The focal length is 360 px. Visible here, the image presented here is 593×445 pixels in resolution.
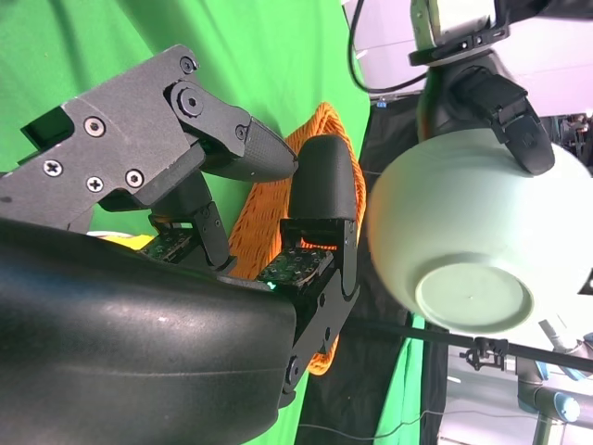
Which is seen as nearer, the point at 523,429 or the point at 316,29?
the point at 316,29

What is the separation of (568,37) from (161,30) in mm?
2584

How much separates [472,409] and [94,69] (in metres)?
1.77

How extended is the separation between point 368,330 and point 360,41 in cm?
221.2

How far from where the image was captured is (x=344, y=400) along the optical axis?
0.82 meters

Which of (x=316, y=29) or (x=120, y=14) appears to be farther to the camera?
(x=316, y=29)

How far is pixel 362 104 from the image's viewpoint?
0.80 metres

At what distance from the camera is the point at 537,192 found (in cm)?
25.6

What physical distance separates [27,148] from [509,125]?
1.048 feet

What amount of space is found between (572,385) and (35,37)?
6.114ft

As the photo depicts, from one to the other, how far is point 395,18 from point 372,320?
2.12 meters

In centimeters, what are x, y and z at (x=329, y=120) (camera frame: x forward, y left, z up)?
(44.5, -3.5, 12.4)

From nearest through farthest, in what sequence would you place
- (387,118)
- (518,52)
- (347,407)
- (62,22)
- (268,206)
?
(62,22)
(268,206)
(347,407)
(387,118)
(518,52)

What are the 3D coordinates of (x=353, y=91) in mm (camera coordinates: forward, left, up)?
(751, -109, 272)

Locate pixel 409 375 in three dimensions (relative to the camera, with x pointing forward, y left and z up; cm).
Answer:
(87.5, -26.3, -37.7)

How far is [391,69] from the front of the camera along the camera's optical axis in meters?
2.59

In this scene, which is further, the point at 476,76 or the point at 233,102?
the point at 233,102

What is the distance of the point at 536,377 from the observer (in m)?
1.25

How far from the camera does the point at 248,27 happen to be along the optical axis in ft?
1.41

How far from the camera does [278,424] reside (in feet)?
1.61

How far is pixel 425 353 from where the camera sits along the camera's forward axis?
1105 mm

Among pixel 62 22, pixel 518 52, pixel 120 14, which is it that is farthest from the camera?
pixel 518 52

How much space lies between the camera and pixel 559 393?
1.17m
